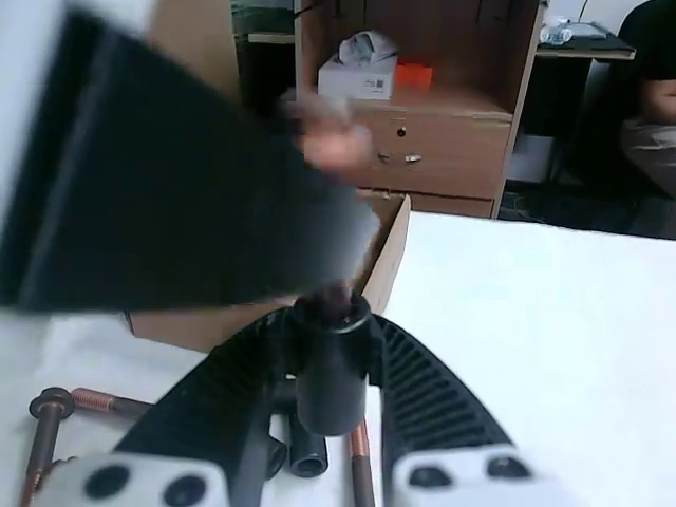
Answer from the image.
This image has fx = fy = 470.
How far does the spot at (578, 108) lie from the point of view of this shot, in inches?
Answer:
66.8in.
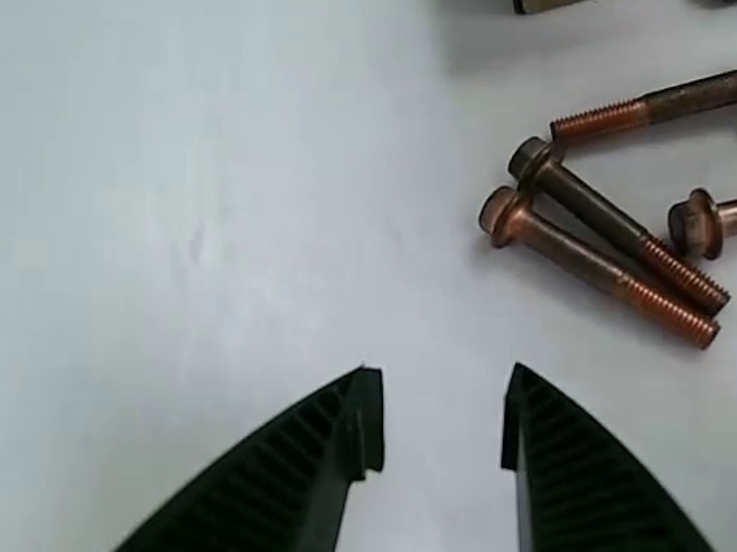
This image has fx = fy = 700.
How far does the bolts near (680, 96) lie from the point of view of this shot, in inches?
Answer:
8.1in.
